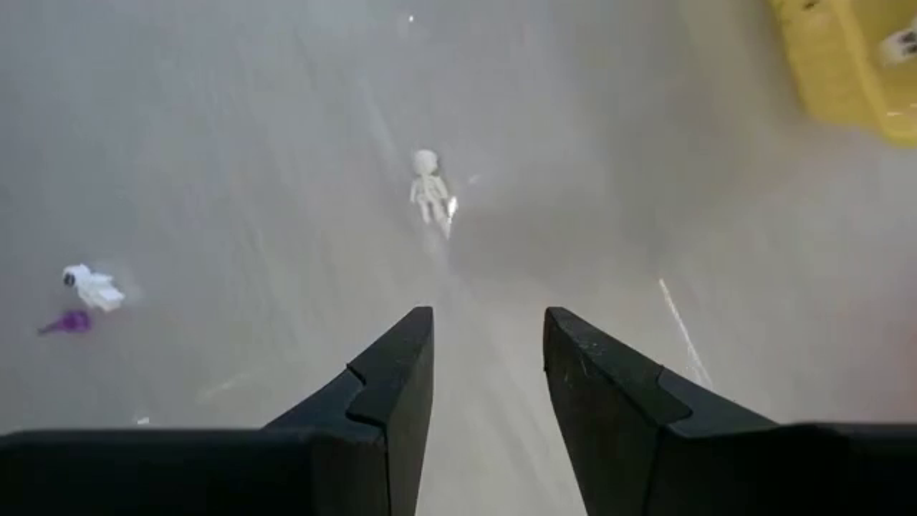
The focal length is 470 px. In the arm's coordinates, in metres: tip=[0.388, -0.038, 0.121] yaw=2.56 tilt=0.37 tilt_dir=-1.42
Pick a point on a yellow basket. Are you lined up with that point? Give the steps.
Yellow basket: pixel (857, 92)
Where the gripper would land: (540, 272)
Offset right in the picture ≈ 0.103 m
Offset up in the picture ≈ 0.068 m
Picture right, in the arm's axes = (cos(yaw), sin(yaw)) = (cos(2.56), sin(2.56)) = (-0.836, 0.549)
Picture up, in the arm's axes = (-sin(yaw), cos(yaw)) = (-0.549, -0.836)
Move = offset right · picture right + offset up · picture up = 0.103 · (-0.836, 0.549) + 0.068 · (-0.549, -0.836) = (-0.123, 0.000) m
New position = tip + move = (0.388, -0.038) + (-0.123, 0.000) = (0.265, -0.038) m
Length of the move = √((-0.123)² + 0.000²) = 0.123 m
Lined up (within 0.02 m)? 0.123 ≥ 0.02, so no
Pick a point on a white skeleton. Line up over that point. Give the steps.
White skeleton: pixel (431, 198)
Where the gripper would land: (540, 272)
Offset right in the picture ≈ -0.051 m
Offset up in the picture ≈ 0.035 m
Picture right, in the arm's axes = (cos(yaw), sin(yaw)) = (cos(2.56), sin(2.56)) = (-0.836, 0.549)
Picture up, in the arm's axes = (-sin(yaw), cos(yaw)) = (-0.549, -0.836)
Move = offset right · picture right + offset up · picture up = -0.051 · (-0.836, 0.549) + 0.035 · (-0.549, -0.836) = (0.023, -0.057) m
New position = tip + move = (0.388, -0.038) + (0.023, -0.057) = (0.411, -0.095) m
Length of the move = √(0.023² + (-0.057)²) = 0.061 m
Lined up before the move (within 0.02 m)? 0.061 ≥ 0.02, so no
